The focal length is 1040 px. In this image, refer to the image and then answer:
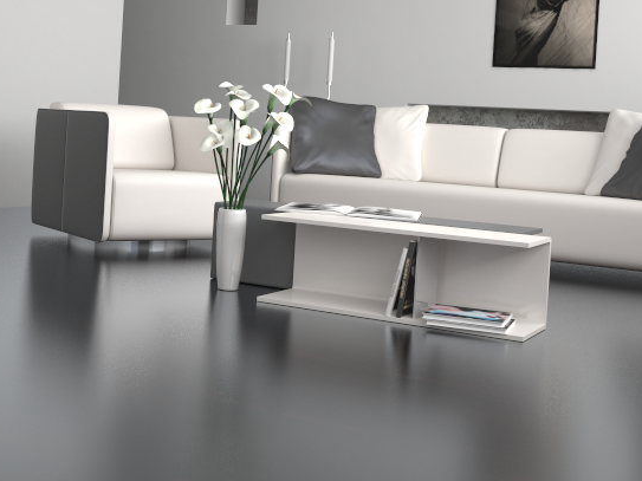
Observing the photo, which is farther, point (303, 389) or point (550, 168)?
point (550, 168)

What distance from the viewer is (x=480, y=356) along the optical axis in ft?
10.3

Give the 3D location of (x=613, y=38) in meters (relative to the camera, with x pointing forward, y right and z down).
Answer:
(7.32, 2.03, -1.41)

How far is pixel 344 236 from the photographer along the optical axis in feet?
13.0

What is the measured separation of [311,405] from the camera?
8.04ft

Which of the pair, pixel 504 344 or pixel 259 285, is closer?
pixel 504 344

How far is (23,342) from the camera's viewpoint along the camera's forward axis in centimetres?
288

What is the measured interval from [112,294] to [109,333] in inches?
26.7

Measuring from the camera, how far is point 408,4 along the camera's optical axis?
8007 millimetres

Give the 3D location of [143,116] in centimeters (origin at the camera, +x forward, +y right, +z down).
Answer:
(554, -96, -67)

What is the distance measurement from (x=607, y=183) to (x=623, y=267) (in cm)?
54

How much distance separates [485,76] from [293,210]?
4.15 m

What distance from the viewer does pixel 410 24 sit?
8.01 meters

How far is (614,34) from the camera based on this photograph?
288 inches

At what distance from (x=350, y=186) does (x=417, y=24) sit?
2.80 metres

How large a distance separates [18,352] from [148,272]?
1.59 metres

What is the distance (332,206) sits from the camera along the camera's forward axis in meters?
4.18

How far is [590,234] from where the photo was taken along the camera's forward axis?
5.09 metres

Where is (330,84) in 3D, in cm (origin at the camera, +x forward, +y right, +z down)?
(802, 7, -121)

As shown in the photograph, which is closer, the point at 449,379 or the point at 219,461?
the point at 219,461

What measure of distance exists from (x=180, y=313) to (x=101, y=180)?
1.52 metres

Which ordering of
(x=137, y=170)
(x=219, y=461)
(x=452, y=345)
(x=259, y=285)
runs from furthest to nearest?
(x=137, y=170) → (x=259, y=285) → (x=452, y=345) → (x=219, y=461)

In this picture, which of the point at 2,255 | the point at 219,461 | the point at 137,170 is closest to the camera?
the point at 219,461
